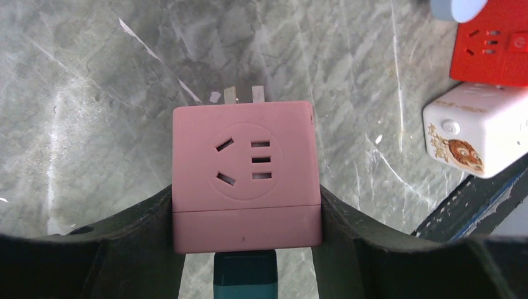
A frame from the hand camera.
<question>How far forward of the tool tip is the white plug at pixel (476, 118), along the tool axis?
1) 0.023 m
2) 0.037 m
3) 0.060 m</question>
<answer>3)</answer>
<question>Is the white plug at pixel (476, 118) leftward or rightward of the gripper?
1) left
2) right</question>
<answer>2)</answer>
